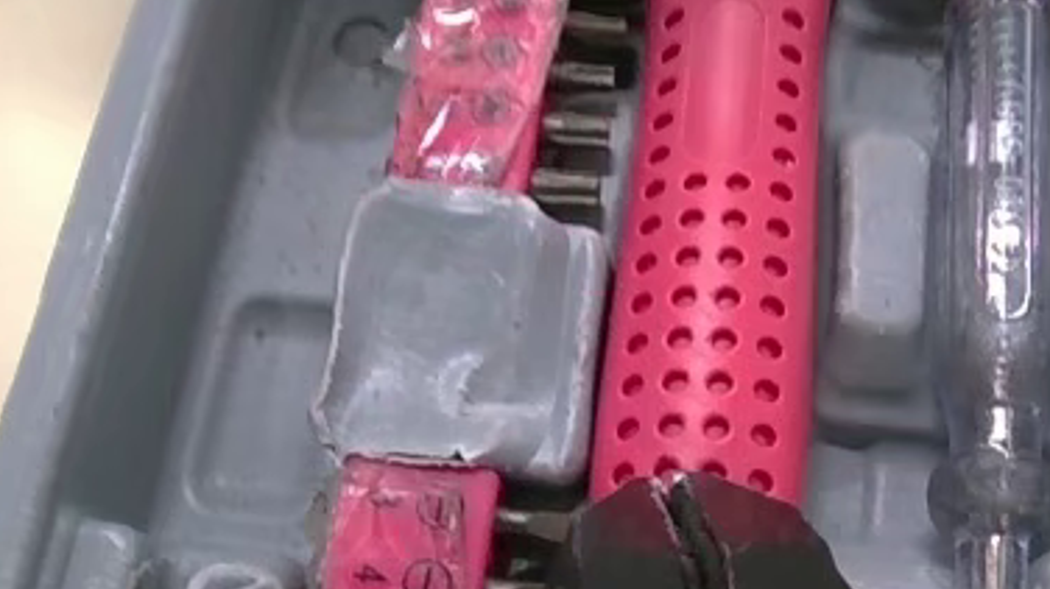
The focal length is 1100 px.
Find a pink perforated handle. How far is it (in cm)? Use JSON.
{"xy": [719, 171], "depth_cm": 10.9}
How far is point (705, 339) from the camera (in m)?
0.104
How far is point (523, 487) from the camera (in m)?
0.106
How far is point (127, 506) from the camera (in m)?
0.109
